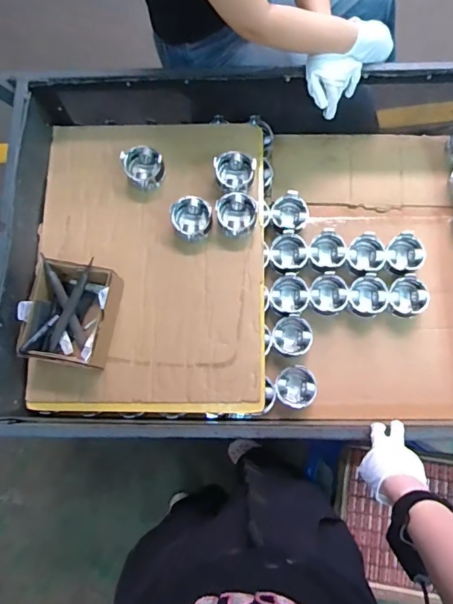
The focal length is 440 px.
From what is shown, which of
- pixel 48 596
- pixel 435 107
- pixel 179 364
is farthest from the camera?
pixel 435 107

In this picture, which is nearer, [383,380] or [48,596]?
[383,380]

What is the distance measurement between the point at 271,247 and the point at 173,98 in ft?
1.451

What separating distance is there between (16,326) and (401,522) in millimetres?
737

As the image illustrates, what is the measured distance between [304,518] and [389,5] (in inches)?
49.43

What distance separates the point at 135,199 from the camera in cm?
102.6

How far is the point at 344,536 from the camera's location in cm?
54.3

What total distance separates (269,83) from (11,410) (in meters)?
0.933

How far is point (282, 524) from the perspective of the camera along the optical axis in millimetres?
498

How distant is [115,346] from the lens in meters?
0.942

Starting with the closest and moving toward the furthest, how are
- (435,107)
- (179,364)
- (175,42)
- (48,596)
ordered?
(179,364) < (175,42) < (48,596) < (435,107)

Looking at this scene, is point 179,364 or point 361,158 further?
point 361,158

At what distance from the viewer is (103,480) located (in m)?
1.453

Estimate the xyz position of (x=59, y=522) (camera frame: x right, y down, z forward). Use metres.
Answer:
(-0.528, 0.698, 1.406)

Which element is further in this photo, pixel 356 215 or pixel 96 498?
pixel 96 498

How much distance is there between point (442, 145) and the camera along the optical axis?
111.3cm

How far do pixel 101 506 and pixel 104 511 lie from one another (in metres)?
0.018

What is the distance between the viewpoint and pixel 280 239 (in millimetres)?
1020

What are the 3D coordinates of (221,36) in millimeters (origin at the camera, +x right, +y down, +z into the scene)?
(-11, -597, 1000)

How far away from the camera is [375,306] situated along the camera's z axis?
3.292 ft

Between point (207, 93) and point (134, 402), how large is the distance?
782 millimetres

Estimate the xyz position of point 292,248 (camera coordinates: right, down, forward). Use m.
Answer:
(0.152, -0.124, 1.032)

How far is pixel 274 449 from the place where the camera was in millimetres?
1317
